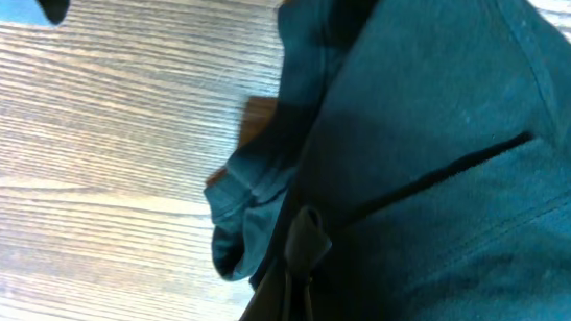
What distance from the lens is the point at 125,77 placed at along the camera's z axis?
177 millimetres

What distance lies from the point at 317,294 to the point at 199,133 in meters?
0.140

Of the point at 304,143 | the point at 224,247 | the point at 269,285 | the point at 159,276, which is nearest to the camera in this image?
the point at 269,285

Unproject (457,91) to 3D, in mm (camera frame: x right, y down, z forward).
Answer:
(69, -28, 133)

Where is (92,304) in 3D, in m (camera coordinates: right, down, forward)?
(-0.185, 0.138, 0.333)

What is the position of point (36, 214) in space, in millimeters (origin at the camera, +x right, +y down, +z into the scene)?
(-184, 40, 257)

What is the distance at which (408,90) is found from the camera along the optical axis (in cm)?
13.5

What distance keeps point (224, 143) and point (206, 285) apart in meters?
0.149

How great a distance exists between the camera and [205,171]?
20.9 cm

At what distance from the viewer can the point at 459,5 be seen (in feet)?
0.414

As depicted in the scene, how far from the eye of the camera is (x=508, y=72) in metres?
0.130

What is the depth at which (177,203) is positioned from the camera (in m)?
0.230

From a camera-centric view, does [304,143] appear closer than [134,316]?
Yes

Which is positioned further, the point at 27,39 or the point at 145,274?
the point at 145,274

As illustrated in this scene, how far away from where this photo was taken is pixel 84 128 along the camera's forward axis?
202 millimetres

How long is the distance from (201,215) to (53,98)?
11.0 cm

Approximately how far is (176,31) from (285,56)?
0.052 m

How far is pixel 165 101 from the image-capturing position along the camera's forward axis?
183mm

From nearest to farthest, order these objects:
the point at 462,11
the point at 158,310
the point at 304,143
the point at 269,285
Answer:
the point at 269,285 → the point at 462,11 → the point at 304,143 → the point at 158,310

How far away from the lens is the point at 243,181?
0.173m

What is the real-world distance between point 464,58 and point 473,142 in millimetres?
34

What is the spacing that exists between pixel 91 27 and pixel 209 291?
0.219 m

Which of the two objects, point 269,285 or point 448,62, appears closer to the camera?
point 269,285
